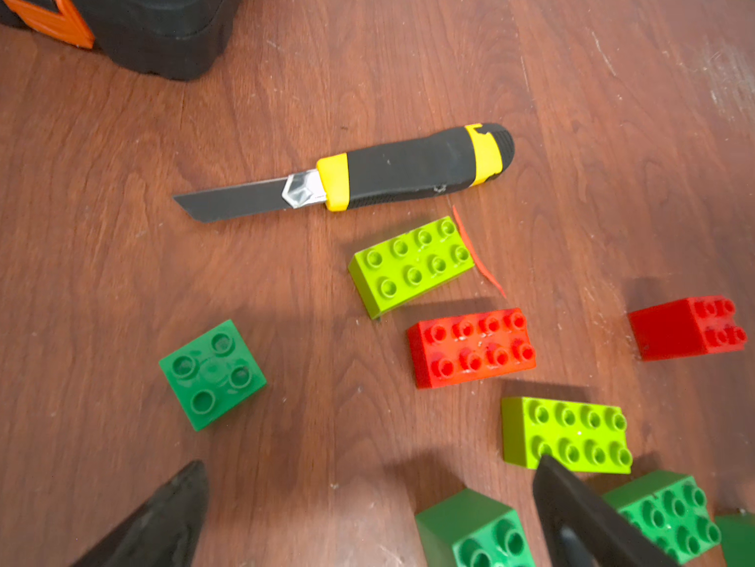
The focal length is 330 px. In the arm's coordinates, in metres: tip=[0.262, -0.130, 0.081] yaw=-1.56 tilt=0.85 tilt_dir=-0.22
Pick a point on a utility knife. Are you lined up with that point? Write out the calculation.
Utility knife: pixel (395, 175)
Where the gripper would land, going straight down: (337, 445)
Error right in the image: about 0.026 m
Error up in the image: about 0.137 m
Image right, in the arm's axes = (cos(yaw), sin(yaw)) = (cos(-1.56), sin(-1.56)) = (0.011, -1.000)
Image up, in the arm's axes = (-sin(yaw), cos(yaw)) = (1.000, 0.011)
Move = error right * image right + error up * image up = 0.026 * (0.011, -1.000) + 0.137 * (1.000, 0.011) = (0.137, -0.024) m
Goal = tip + move = (0.262, -0.130) + (0.137, -0.024) = (0.399, -0.154) m
Distance to move = sqrt(0.137^2 + (-0.024)^2) = 0.139 m
Lined up (within 0.02 m)? 0.139 >= 0.02, so no
